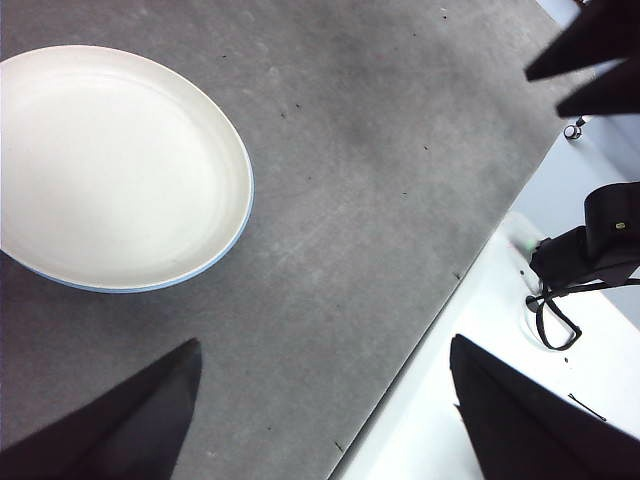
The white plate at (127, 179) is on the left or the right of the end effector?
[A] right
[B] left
[B]
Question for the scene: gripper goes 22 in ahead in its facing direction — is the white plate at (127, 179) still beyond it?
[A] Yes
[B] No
[B]
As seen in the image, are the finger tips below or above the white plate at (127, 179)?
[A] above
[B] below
[B]
